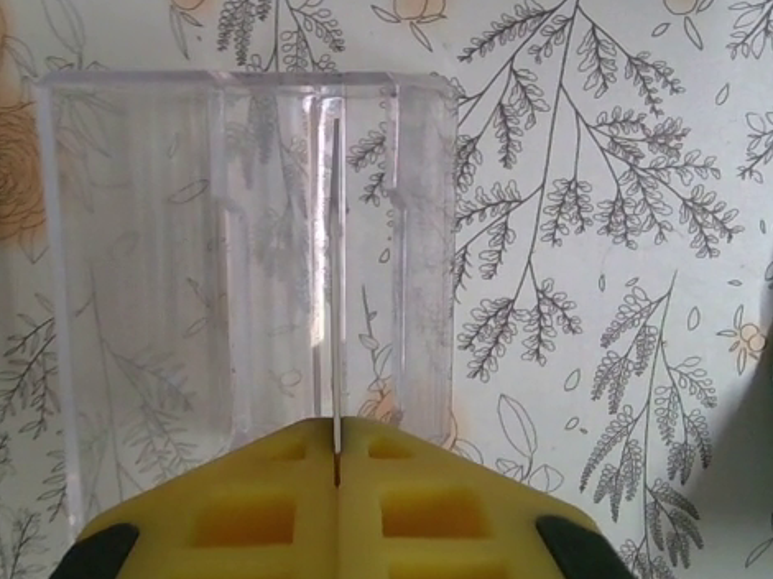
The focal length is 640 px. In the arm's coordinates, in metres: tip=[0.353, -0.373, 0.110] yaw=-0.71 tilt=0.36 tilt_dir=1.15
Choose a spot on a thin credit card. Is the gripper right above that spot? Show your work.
Thin credit card: at (333, 264)
Where the gripper would land: (367, 304)
Error right in the image ~ -0.010 m
Error up in the image ~ 0.011 m
Image right, in the arm's axes = (cos(yaw), sin(yaw)) = (cos(-0.71), sin(-0.71)) = (0.758, -0.652)
Image up, in the arm's axes = (-sin(yaw), cos(yaw)) = (0.652, 0.758)
Move = error right * image right + error up * image up = -0.010 * (0.758, -0.652) + 0.011 * (0.652, 0.758) = (0.000, 0.015) m
New position = tip + move = (0.353, -0.373) + (0.000, 0.015) = (0.353, -0.358) m
Length of the move = sqrt(0.000**2 + 0.015**2) = 0.015 m
Lined up (within 0.02 m)? 0.015 < 0.02, so yes
